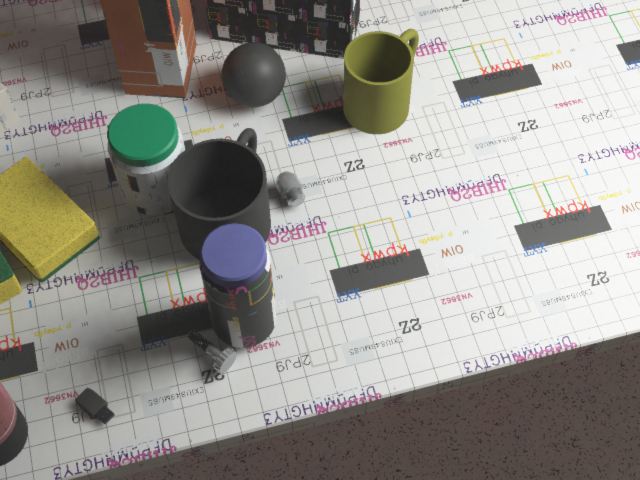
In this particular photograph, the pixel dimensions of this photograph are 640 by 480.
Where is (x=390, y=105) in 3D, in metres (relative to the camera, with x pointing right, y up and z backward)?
(0.071, 0.135, -1.065)

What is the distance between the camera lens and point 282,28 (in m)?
1.13

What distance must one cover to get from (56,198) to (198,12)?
0.961ft

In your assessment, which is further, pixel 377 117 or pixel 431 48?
pixel 431 48

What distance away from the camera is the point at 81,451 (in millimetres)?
933

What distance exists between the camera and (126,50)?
1070 mm

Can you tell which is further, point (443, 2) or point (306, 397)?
point (443, 2)

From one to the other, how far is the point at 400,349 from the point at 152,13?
397 mm

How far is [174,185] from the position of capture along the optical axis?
997 millimetres

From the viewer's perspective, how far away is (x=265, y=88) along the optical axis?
107.8 cm

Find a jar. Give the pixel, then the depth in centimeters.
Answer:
(238, 285), 87.7 centimeters

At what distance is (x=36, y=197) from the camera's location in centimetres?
103.3

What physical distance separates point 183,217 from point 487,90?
36.9cm

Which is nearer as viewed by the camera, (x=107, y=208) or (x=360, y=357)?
(x=360, y=357)

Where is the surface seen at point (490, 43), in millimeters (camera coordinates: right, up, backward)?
(186, 215, -1164)

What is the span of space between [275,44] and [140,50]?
0.16m

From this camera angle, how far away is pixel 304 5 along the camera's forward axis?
109.4cm

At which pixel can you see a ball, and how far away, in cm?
[253,74], 107.0 cm

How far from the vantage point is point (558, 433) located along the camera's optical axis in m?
1.78
